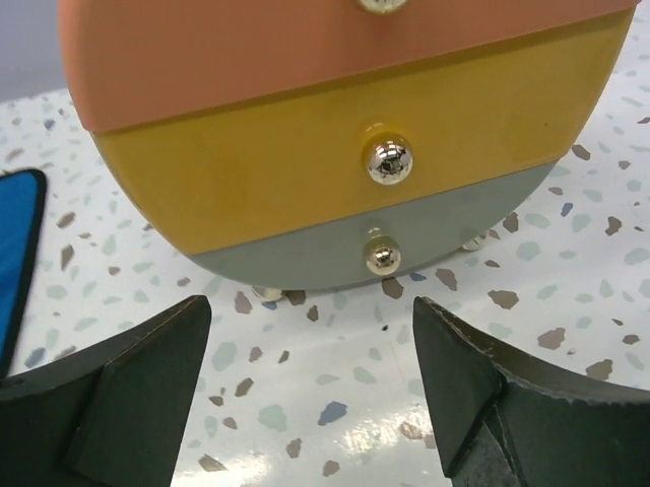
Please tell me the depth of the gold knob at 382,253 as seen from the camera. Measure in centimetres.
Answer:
23.0 centimetres.
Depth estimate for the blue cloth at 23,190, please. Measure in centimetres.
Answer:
39.2 centimetres.
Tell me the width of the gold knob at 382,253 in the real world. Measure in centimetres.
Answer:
2.1 centimetres.
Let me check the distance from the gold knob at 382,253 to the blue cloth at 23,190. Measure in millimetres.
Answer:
379 millimetres.
